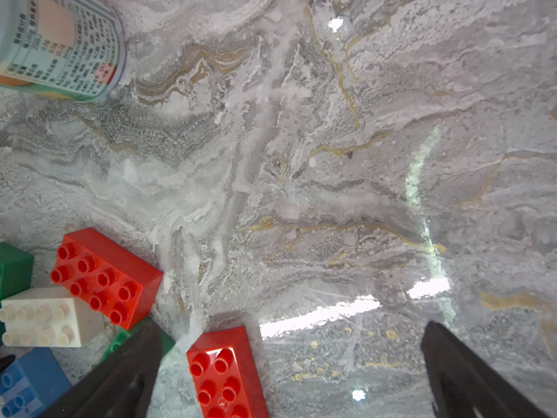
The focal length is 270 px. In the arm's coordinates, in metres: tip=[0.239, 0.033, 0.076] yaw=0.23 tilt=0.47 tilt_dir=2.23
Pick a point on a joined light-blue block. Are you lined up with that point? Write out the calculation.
Joined light-blue block: at (33, 383)
Where the gripper would land: (314, 271)
Error right in the image: about -0.199 m
Error up in the image: about -0.087 m
Image right, in the arm's axes = (cos(yaw), sin(yaw)) = (cos(0.23), sin(0.23)) = (0.974, 0.228)
Image up, in the arm's axes = (-sin(yaw), cos(yaw)) = (-0.228, 0.974)
Move = error right * image right + error up * image up = -0.199 * (0.974, 0.228) + (-0.087) * (-0.228, 0.974) = (-0.174, -0.130) m
Goal = tip + move = (0.239, 0.033) + (-0.174, -0.130) = (0.065, -0.097) m
Length of the move = sqrt((-0.174)^2 + (-0.130)^2) = 0.217 m
Lined up (within 0.02 m)? 0.217 >= 0.02, so no
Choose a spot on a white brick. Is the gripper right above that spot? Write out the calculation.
White brick: at (49, 319)
Where the gripper would land: (314, 271)
Error right in the image: about -0.175 m
Error up in the image: about -0.038 m
Image right, in the arm's axes = (cos(yaw), sin(yaw)) = (cos(0.23), sin(0.23)) = (0.974, 0.228)
Image up, in the arm's axes = (-sin(yaw), cos(yaw)) = (-0.228, 0.974)
Move = error right * image right + error up * image up = -0.175 * (0.974, 0.228) + (-0.038) * (-0.228, 0.974) = (-0.162, -0.077) m
Goal = tip + move = (0.239, 0.033) + (-0.162, -0.077) = (0.077, -0.044) m
Length of the move = sqrt((-0.162)^2 + (-0.077)^2) = 0.179 m
Lined up (within 0.02 m)? 0.179 >= 0.02, so no
